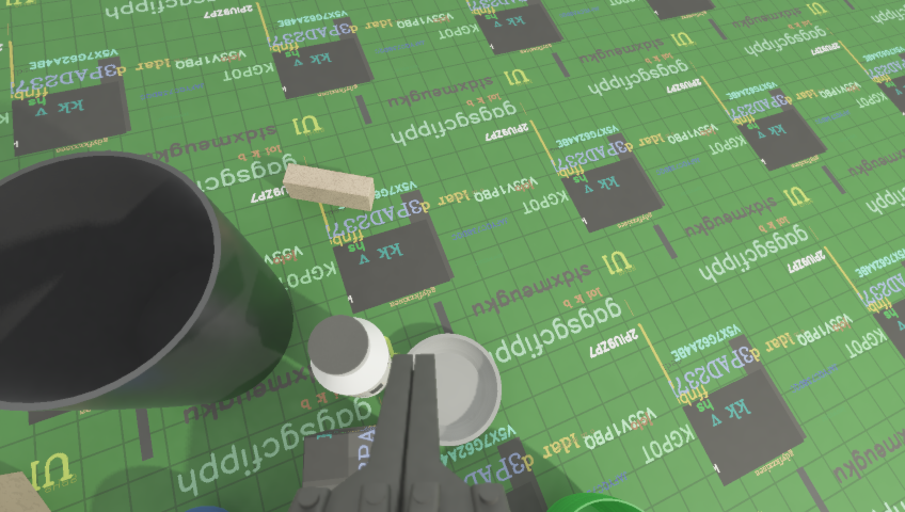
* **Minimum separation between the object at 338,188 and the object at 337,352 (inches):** 4.8
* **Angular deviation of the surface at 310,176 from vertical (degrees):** 90
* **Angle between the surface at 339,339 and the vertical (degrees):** 90
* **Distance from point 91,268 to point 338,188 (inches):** 7.1
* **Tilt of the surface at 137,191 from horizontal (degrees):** 90
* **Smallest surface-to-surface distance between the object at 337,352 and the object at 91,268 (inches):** 1.6
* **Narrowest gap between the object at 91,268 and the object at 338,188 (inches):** 2.7
